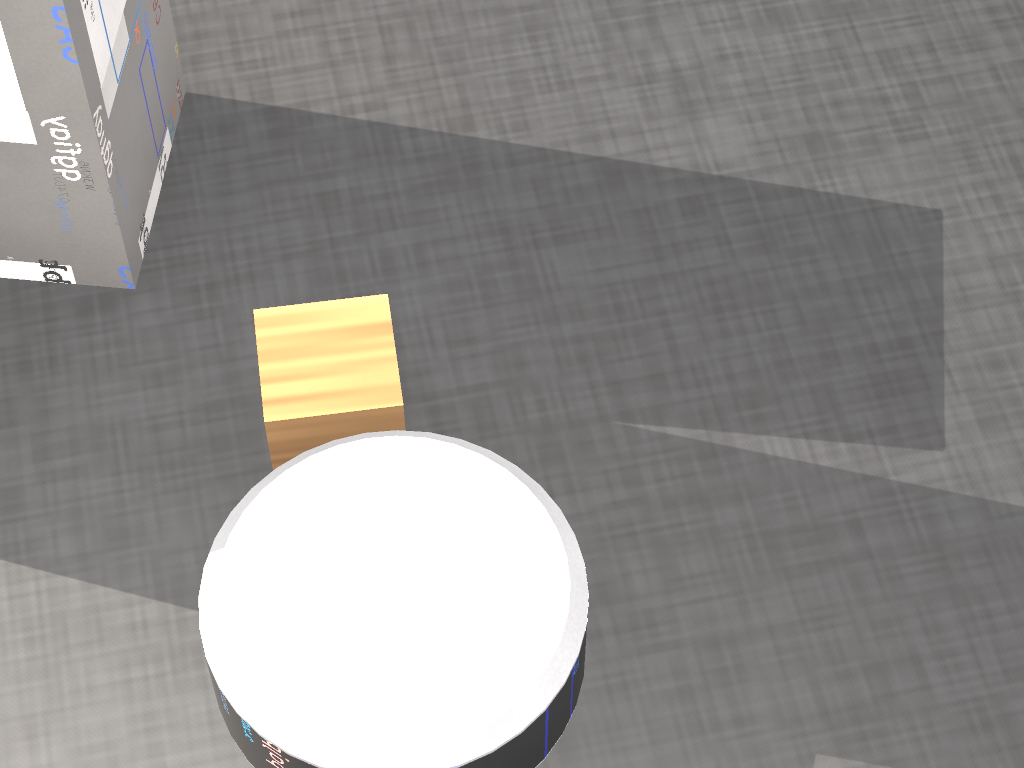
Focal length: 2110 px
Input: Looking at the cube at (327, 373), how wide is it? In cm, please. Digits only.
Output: 3.2
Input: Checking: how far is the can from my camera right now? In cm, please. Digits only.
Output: 45.4
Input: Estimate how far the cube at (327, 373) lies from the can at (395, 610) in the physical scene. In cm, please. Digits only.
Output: 6.6
